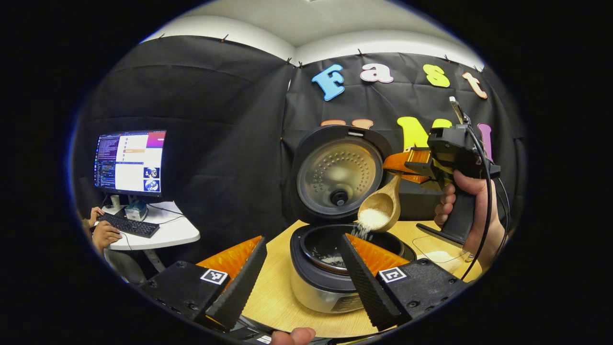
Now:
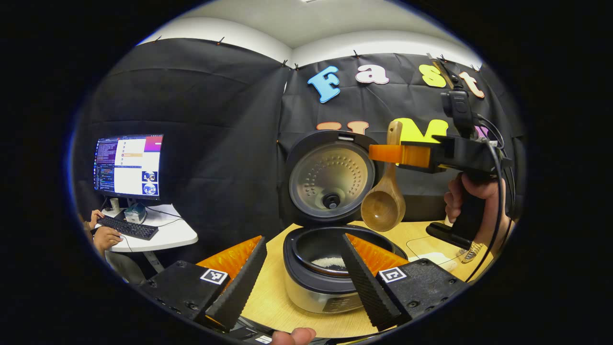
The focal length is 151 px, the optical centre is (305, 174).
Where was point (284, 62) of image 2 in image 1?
[288, 60]
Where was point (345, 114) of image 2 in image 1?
[350, 112]
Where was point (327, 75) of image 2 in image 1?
[332, 74]
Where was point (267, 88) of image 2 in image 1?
[272, 86]
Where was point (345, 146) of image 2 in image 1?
[354, 142]
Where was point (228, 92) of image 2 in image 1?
[232, 89]
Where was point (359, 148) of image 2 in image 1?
[368, 144]
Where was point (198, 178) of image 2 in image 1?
[201, 175]
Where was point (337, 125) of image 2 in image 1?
[342, 123]
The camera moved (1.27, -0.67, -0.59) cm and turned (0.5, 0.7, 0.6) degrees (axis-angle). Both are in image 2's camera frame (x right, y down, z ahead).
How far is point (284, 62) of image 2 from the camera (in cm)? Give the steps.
Match in image 1: (288, 60)
Lens distortion: too large to triangulate
Depth ~ 93.1 cm
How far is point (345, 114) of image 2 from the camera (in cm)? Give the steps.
Match in image 1: (350, 112)
Lens distortion: too large to triangulate
Depth ~ 82.6 cm
